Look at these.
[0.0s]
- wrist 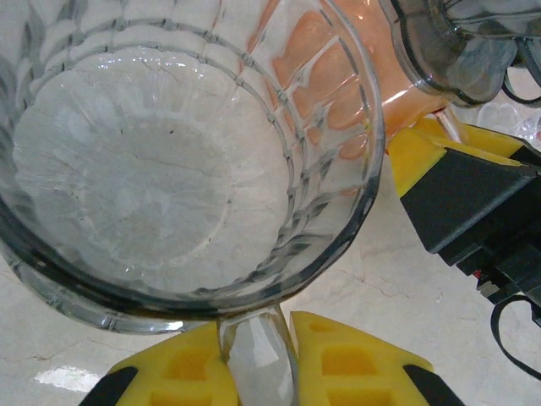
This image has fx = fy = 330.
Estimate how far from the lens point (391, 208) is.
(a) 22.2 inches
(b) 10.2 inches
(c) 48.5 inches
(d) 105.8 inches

(b)

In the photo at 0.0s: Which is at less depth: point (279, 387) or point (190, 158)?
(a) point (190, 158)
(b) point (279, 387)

(b)

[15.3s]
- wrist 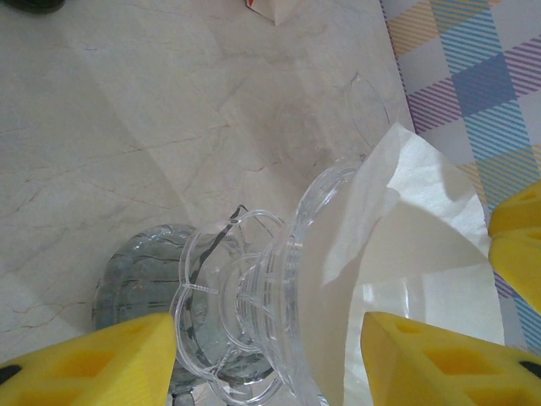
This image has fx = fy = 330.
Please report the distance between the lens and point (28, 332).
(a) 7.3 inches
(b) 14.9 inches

(a)

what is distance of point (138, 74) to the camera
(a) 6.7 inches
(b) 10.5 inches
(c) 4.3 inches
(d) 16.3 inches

(b)

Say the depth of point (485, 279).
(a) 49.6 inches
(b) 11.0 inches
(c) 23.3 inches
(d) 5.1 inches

(d)

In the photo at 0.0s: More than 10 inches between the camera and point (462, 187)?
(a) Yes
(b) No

(b)

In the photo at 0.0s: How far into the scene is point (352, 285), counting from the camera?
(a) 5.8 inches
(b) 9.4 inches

(b)

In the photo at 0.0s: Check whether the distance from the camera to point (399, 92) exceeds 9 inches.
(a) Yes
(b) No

(b)

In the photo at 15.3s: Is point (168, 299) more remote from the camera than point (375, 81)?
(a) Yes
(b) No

(b)

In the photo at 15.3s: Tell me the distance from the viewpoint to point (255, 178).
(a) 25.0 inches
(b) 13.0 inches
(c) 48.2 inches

(b)

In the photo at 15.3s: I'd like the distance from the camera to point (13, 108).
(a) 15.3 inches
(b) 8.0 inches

(b)

